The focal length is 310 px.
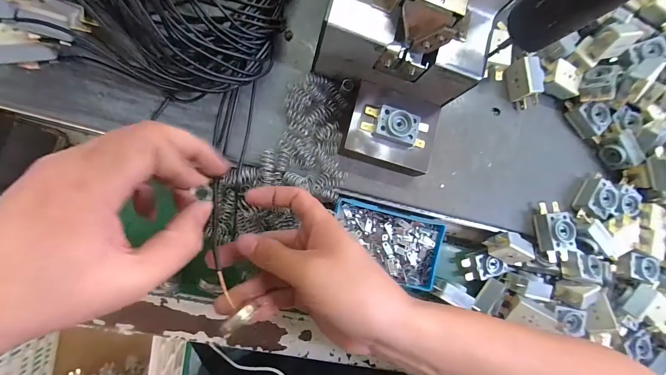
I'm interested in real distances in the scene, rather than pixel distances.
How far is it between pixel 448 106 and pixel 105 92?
12.34 inches

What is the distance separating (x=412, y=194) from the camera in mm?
302

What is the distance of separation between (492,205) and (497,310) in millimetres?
107

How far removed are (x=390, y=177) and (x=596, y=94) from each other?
0.745 feet

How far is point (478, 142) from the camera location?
31.9 cm

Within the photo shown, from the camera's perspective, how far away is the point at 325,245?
20.1cm

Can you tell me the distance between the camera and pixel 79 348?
2.704 feet

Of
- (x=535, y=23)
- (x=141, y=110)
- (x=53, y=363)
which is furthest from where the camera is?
(x=53, y=363)

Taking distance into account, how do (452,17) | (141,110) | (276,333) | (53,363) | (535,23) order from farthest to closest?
(53,363), (276,333), (141,110), (452,17), (535,23)

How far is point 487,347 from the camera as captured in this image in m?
0.194

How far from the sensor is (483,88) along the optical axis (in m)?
0.324

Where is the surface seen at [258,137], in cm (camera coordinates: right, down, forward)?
(-6.7, -4.5, 27.6)

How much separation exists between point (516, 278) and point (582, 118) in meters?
0.181

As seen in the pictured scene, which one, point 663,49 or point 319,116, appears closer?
point 319,116

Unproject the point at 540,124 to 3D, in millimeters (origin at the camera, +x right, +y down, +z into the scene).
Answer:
(222, -68, 329)

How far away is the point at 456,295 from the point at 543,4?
0.826 ft

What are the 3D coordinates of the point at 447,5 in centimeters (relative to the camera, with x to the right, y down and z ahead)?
(7.6, -12.1, 20.5)

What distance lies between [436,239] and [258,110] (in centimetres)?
21.6

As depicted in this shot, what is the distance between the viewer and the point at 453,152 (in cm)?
31.3

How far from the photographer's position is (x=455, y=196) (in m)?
0.310

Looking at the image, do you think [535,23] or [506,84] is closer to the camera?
[535,23]

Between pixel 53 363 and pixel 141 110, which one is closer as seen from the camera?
pixel 141 110

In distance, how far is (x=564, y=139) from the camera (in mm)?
333
